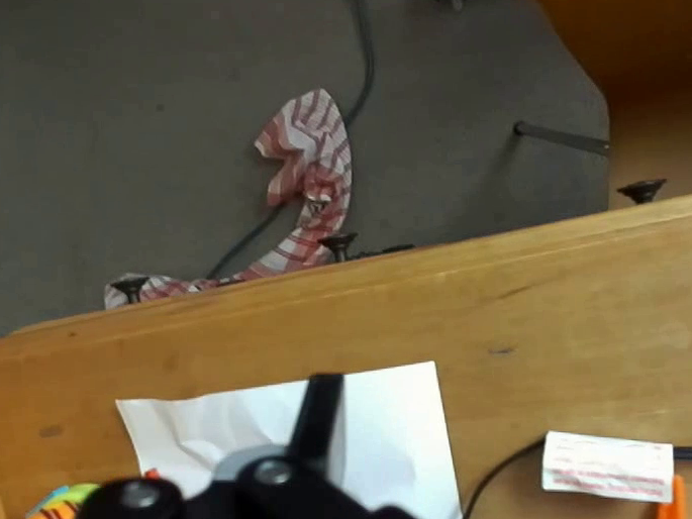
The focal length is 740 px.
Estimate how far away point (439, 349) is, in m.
0.43
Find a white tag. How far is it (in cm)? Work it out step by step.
Pixel: (610, 468)
Opposite edges: (542, 460), (672, 474)
Size in pixels = √((672 - 542)² + (474 - 460)²) = 131 px
True size ≈ 6.5 cm
Depth = focal length × true size / size in pixels = 740 × 6.5 / 131 = 36.7 cm
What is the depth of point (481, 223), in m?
1.16
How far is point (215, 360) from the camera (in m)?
0.47
